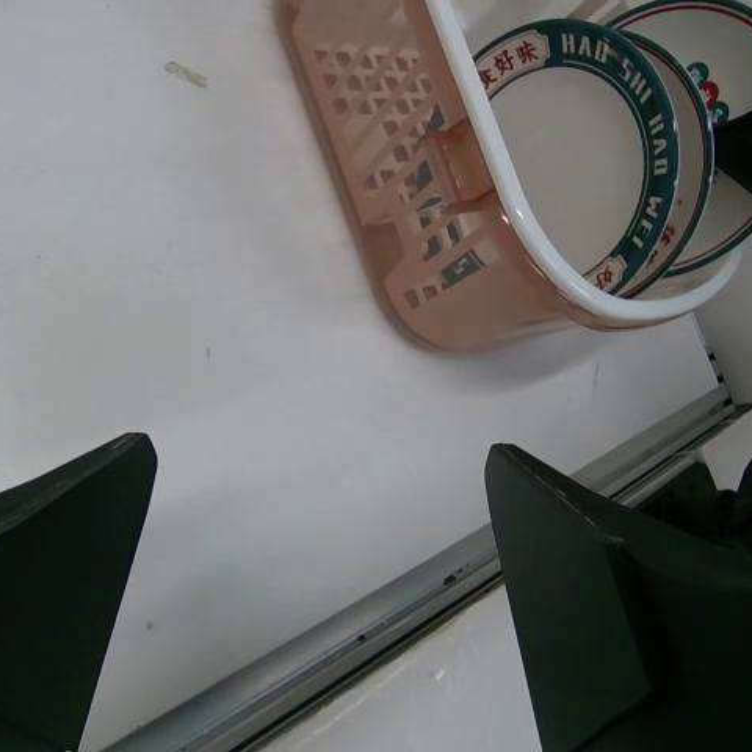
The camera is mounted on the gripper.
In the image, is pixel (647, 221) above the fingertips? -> Yes.
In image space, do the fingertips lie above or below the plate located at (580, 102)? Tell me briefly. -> In the photo, the fingertips are below the plate located at (580, 102).
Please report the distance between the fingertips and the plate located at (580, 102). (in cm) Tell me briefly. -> Estimated at 35 cm.
